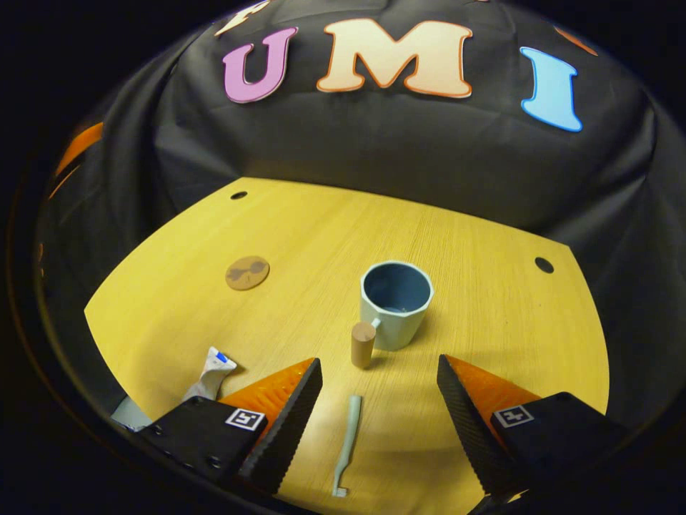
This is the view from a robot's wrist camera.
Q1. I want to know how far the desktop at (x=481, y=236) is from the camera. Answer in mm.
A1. 470 millimeters.

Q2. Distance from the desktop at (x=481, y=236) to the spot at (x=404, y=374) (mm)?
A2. 410 millimeters.

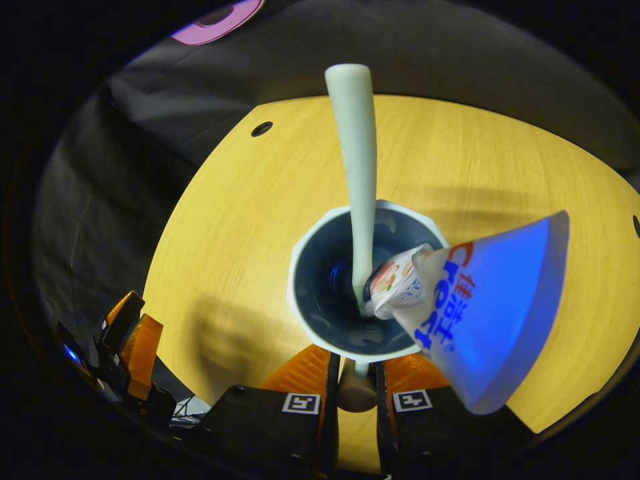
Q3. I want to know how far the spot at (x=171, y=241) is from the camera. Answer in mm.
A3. 352 millimeters.

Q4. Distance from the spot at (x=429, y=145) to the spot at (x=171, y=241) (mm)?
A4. 479 millimeters.

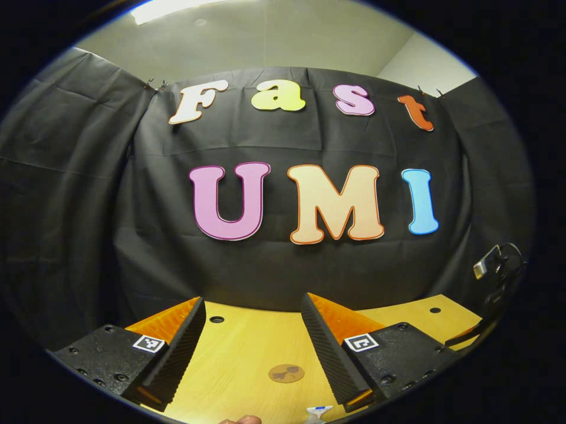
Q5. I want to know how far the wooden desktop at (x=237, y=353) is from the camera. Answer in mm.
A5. 345 millimeters.

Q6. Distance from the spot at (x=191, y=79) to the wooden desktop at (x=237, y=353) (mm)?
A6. 1571 millimeters.

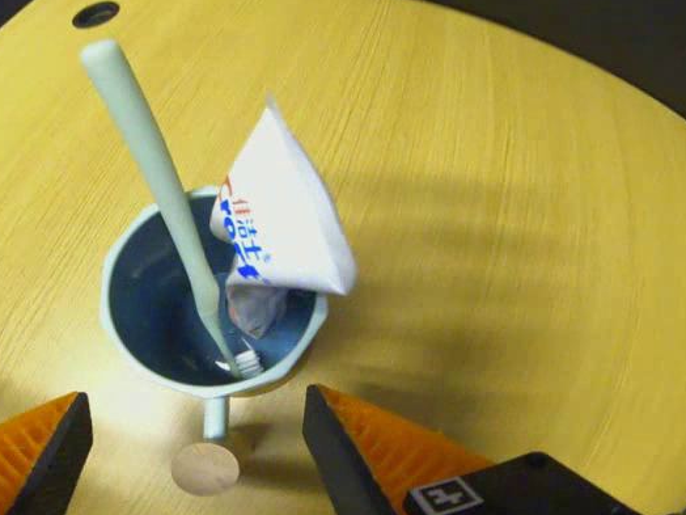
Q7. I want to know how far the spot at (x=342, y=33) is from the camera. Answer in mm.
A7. 333 millimeters.

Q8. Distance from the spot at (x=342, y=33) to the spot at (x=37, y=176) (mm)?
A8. 296 millimeters.

